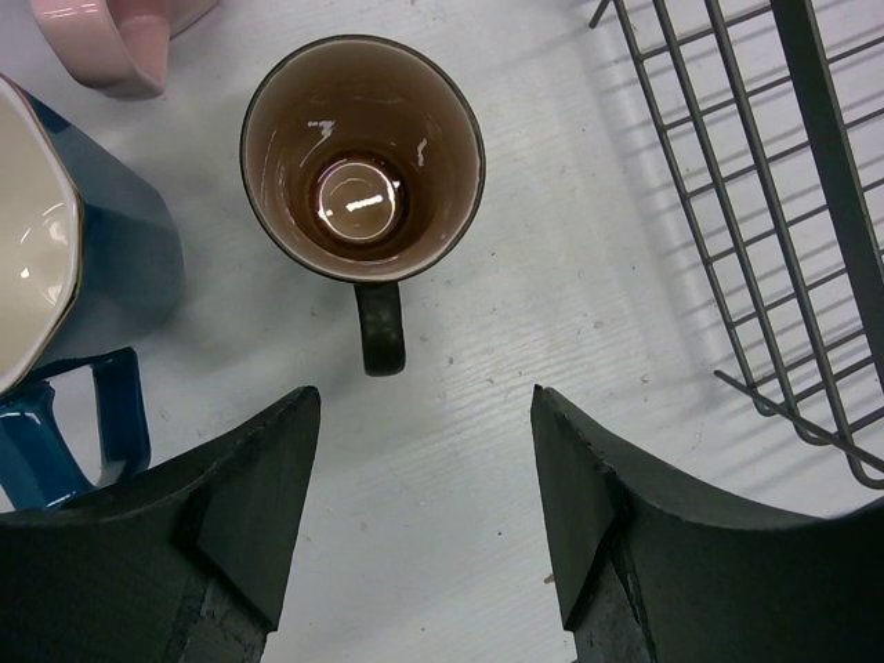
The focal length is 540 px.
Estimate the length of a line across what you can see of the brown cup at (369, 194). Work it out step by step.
Actual size ≈ 6.5 cm
Edge pixels: (287, 253), (476, 119)
Size in pixels = √((476 − 287)² + (253 − 119)²) = 232 px
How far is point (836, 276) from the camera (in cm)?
26.8
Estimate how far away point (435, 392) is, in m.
0.24
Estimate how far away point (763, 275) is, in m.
0.26
